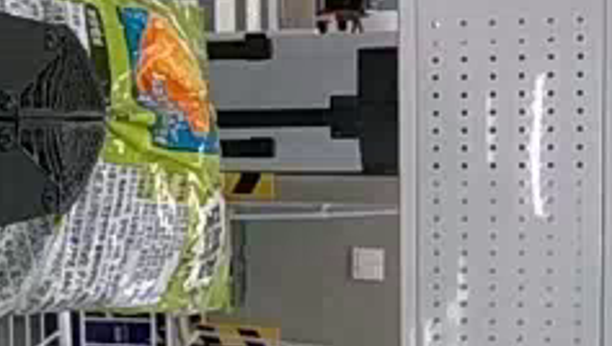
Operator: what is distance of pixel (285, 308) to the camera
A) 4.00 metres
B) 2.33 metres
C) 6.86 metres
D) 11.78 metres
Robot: B) 2.33 metres
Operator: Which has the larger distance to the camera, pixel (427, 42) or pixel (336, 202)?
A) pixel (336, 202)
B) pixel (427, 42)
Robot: A) pixel (336, 202)
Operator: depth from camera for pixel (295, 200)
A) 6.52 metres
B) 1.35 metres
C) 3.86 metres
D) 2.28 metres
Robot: D) 2.28 metres
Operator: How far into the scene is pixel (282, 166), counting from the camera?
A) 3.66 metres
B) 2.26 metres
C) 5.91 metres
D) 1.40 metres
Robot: B) 2.26 metres
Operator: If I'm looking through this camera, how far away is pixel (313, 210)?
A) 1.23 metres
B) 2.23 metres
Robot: B) 2.23 metres
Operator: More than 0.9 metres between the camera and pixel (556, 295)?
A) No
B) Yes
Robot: A) No
